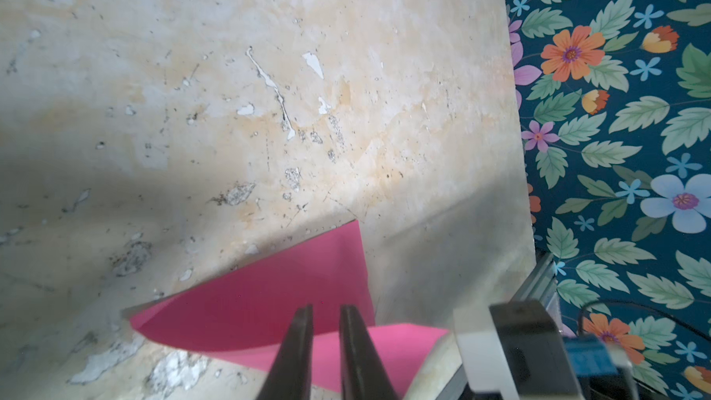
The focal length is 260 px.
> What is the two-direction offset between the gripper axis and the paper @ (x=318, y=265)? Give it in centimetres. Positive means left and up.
[0.8, -4.8]
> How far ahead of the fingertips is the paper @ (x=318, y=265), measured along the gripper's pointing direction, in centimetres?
7.0
